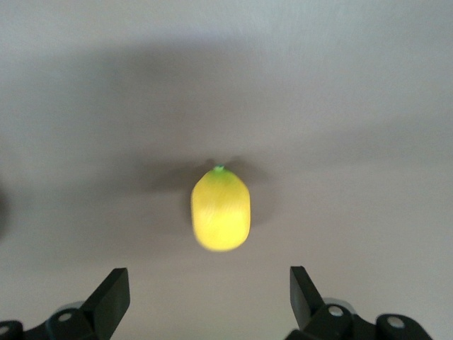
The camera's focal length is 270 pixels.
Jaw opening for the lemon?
62 mm
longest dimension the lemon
90 mm
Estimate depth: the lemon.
265 mm
